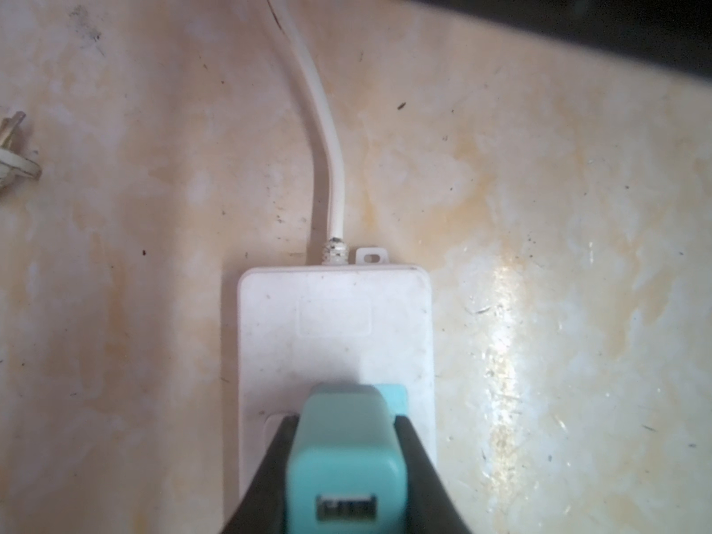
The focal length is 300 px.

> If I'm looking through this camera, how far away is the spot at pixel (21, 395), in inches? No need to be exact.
about 6 inches
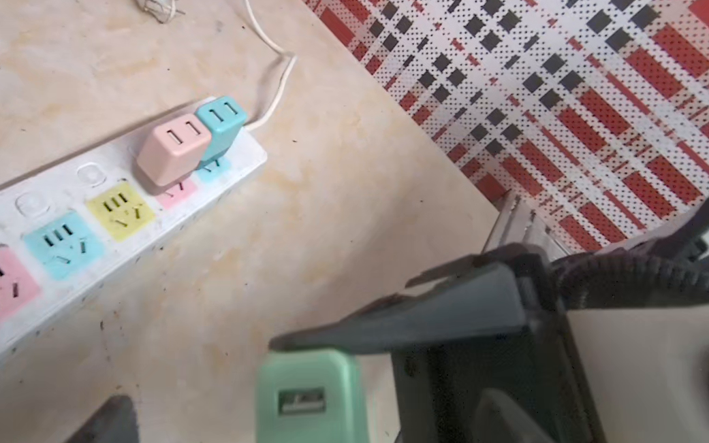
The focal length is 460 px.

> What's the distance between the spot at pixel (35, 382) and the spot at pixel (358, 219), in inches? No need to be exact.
about 12 inches
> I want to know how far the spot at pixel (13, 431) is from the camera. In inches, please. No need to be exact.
about 9 inches
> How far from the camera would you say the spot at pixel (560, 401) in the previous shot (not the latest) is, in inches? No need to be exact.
about 6 inches
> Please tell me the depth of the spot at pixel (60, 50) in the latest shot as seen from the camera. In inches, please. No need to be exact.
about 14 inches
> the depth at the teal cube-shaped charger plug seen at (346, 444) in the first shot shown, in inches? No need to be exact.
about 3 inches
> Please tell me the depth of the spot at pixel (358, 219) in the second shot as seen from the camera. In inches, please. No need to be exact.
about 19 inches
